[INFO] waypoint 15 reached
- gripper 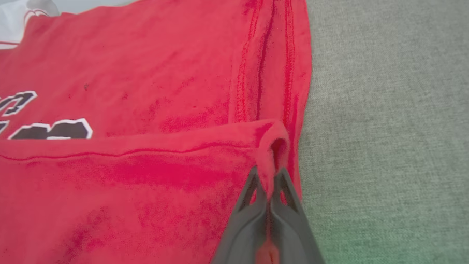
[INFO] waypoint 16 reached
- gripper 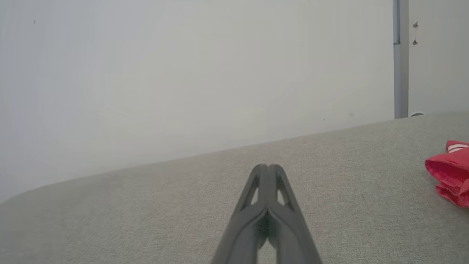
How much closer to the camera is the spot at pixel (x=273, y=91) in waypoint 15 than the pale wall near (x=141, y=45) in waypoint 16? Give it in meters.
0.466 metres

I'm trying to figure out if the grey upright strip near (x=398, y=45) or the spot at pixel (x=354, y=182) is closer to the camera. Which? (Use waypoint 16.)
The spot at pixel (x=354, y=182)

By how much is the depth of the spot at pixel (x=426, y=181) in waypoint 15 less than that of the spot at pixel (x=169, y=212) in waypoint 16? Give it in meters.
0.238 metres

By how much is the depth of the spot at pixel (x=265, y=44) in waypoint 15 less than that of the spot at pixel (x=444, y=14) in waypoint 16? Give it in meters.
0.350 metres

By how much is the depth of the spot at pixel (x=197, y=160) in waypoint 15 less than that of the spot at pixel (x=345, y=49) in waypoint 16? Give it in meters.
0.422 metres

